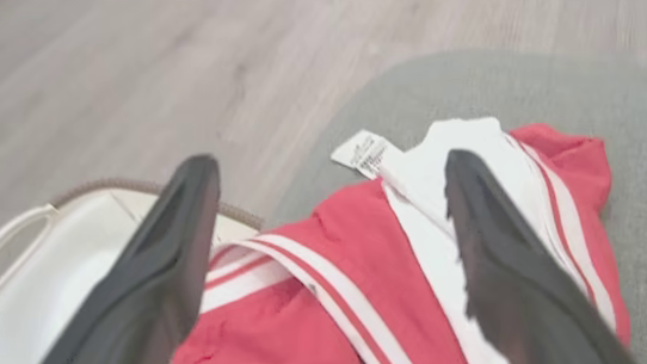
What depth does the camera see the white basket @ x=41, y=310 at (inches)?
It's 23.7 in away.
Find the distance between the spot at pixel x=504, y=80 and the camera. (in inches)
Maybe 14.8 in.
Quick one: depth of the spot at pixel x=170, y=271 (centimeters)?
Roughly 8.1 cm from the viewpoint.
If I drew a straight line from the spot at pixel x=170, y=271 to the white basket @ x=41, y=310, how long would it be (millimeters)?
That's roughly 596 mm.
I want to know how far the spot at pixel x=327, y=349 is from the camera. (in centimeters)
It's about 22.1 cm away.
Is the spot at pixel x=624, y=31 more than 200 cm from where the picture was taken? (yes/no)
No
